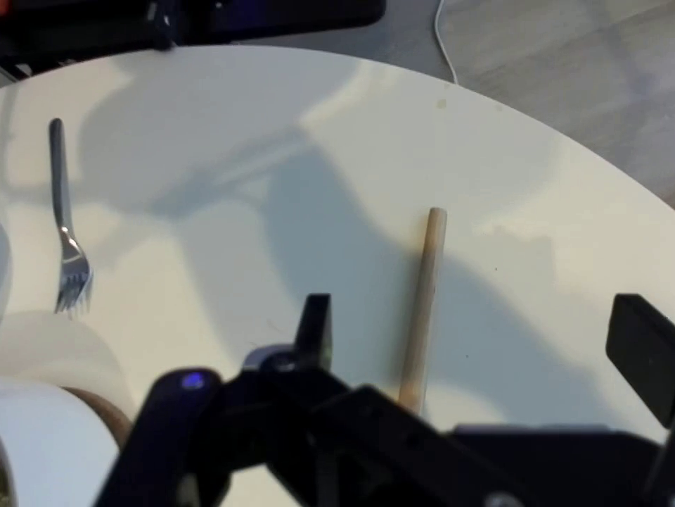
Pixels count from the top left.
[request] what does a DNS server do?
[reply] It translates domain names into IP addresses.
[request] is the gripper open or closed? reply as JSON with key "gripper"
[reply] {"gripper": "open"}
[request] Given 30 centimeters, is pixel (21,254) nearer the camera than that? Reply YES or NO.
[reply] NO
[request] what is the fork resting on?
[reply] on the white table
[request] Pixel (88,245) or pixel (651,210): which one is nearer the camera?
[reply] Pixel (651,210)
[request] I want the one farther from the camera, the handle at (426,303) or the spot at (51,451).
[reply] The handle
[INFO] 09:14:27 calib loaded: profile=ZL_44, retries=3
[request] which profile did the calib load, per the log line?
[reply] The log line says the profile loaded was ZL_44.
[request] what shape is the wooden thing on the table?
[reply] It's a long, thin, straight rod.
